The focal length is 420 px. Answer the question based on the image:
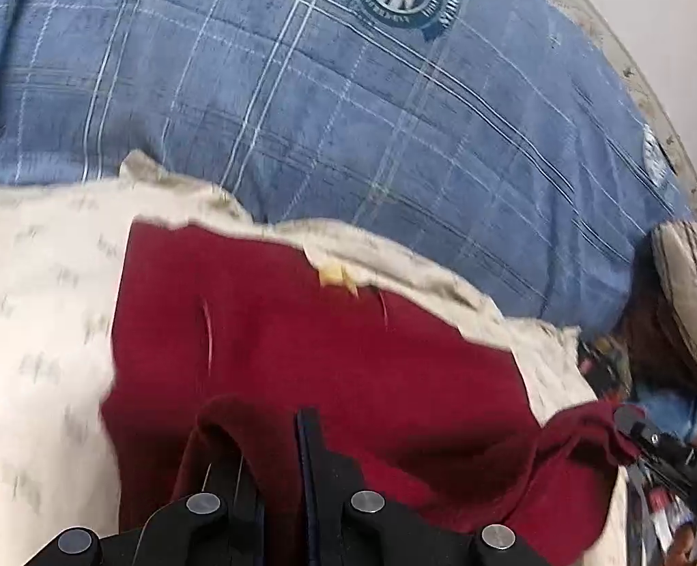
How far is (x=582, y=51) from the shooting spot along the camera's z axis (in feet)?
1.680

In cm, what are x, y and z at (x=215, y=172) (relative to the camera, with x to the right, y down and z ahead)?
(-13.4, -11.6, 40.9)

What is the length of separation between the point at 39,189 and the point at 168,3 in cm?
23.3

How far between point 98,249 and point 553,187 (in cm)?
59.4

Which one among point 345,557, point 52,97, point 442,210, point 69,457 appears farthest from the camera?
point 442,210

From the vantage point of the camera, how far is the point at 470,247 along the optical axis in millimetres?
568

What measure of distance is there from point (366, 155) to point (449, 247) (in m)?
0.173

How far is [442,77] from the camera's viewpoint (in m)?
0.462

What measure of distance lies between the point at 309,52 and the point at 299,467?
425 mm

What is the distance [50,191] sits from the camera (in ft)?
1.108

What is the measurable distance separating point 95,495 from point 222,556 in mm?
177

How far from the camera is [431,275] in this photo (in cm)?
55.0

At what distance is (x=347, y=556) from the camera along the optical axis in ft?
0.206

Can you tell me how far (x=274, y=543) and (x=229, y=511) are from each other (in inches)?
0.44

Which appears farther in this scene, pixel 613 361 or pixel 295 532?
pixel 613 361

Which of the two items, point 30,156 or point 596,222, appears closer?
point 30,156

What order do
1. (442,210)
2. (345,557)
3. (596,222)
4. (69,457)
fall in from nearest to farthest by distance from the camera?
1. (345,557)
2. (69,457)
3. (442,210)
4. (596,222)

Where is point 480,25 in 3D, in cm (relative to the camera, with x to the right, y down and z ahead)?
(18.0, -32.6, 44.7)

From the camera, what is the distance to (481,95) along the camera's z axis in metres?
0.487

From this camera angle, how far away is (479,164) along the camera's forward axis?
524 mm

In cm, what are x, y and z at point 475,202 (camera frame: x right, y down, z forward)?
(17.2, -10.8, 54.4)

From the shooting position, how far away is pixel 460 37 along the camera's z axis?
1.465 ft

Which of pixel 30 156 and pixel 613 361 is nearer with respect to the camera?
pixel 30 156
